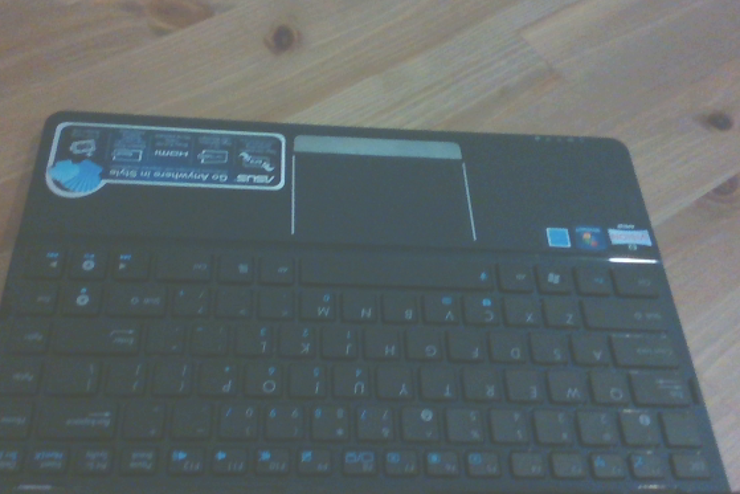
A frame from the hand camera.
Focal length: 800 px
From the camera, how far is the keyboard, in cm? No need to be exact. Write numbers in words.
thirty-two centimetres
Measure the pale sticker for me, longest side. [cm] No need to be exact. Write numbers in words.
eleven centimetres
Find the depth of the touchpad. [cm] No need to be exact. Write numbers in words.
thirty-seven centimetres
